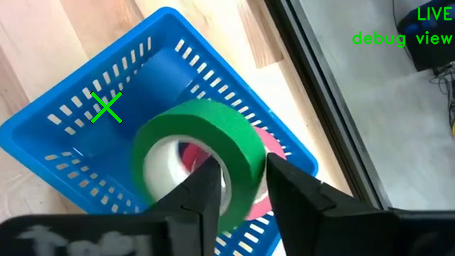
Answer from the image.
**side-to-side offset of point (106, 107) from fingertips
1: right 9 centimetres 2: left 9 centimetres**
2

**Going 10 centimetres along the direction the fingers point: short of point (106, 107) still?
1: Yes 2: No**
2

